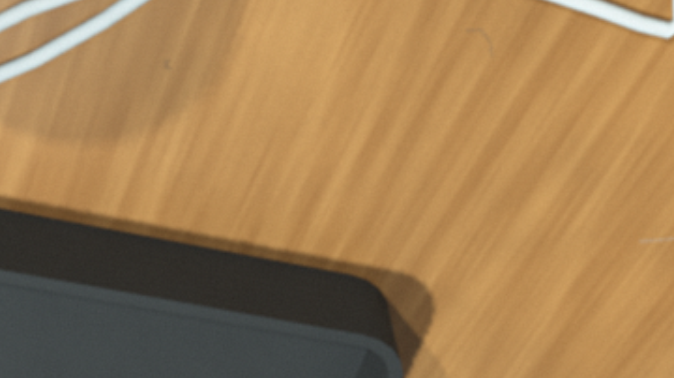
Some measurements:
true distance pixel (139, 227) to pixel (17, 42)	64 millimetres
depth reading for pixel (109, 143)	265 millimetres
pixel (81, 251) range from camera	266 millimetres
